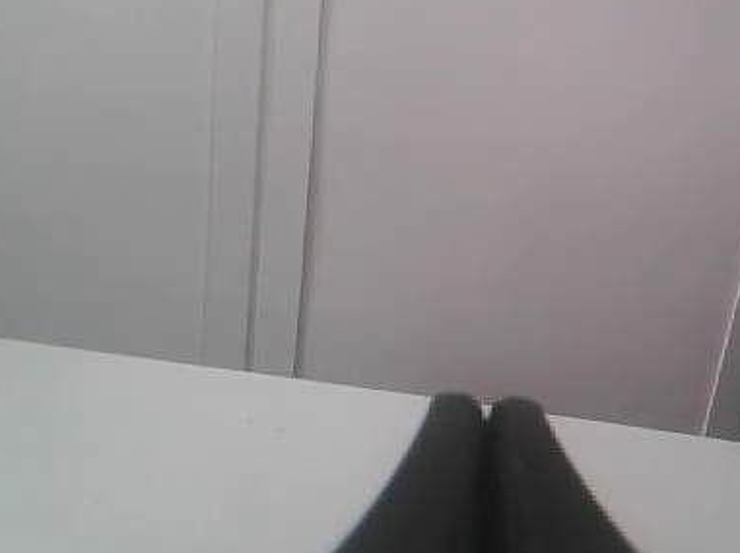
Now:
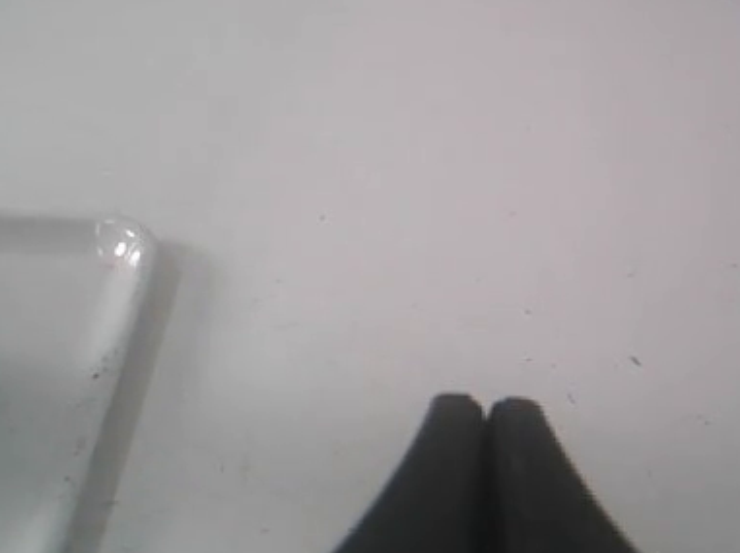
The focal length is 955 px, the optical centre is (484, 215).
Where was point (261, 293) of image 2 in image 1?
out of view
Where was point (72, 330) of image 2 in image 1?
out of view
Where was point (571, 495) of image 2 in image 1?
on the gripper
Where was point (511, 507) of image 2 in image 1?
on the gripper
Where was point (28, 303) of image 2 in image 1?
out of view
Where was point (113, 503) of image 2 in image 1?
out of view
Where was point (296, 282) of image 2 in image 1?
out of view
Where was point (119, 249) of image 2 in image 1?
out of view
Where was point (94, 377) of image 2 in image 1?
out of view
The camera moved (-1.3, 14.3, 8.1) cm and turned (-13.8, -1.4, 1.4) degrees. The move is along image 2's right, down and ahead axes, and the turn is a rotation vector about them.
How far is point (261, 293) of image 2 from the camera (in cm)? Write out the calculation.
Match in image 1: out of view, so can't triangulate
Depth: about 39.1 cm
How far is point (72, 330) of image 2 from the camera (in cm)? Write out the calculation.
Match in image 1: out of view, so can't triangulate
Depth: about 36.3 cm
